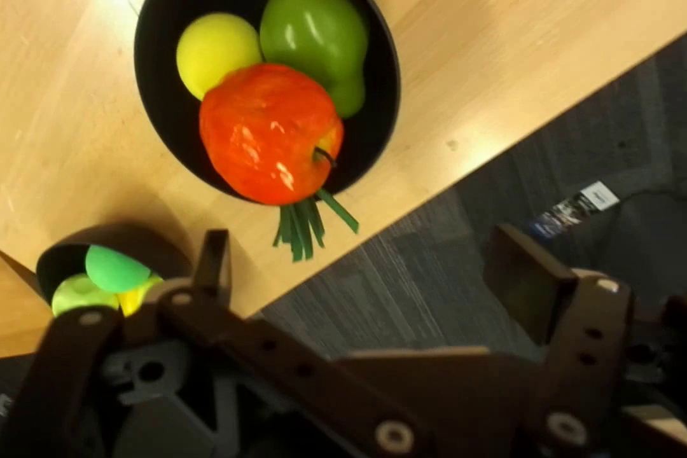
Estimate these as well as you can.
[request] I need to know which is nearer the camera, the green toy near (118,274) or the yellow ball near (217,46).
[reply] yellow ball
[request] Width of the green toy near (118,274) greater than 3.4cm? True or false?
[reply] True
